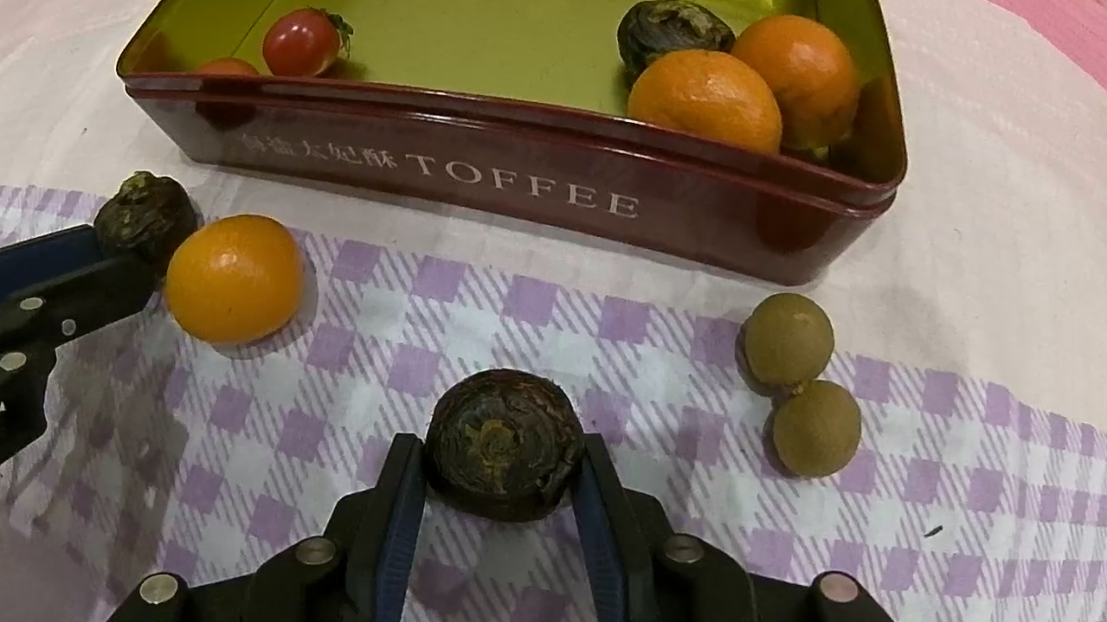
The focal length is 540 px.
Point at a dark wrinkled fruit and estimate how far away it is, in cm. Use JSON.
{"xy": [506, 431], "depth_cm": 10.9}
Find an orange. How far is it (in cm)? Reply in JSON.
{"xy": [232, 286], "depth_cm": 12.6}
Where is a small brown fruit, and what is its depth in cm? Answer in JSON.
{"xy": [819, 423], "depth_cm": 10.6}
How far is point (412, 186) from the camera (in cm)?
15.0
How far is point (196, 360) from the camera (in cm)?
15.0
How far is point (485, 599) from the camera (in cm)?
12.0
